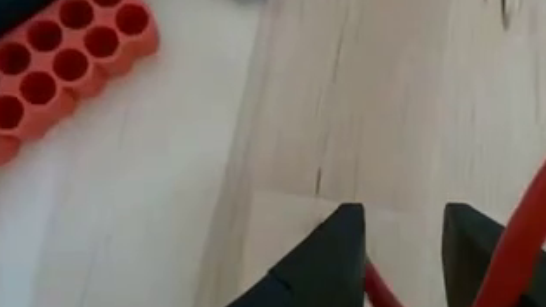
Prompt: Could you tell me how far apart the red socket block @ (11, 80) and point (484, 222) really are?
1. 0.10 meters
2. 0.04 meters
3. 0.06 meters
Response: 1

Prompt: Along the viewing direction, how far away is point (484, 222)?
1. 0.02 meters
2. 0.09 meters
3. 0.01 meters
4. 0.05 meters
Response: 2

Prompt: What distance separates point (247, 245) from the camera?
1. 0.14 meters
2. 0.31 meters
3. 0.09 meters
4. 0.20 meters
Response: 1

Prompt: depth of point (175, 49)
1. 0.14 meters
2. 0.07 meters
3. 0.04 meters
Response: 1

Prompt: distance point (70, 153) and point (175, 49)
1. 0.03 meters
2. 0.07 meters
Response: 1

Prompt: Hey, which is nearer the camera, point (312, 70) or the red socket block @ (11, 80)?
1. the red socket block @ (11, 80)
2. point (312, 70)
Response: 1

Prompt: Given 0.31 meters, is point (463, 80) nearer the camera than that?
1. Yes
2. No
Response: 1

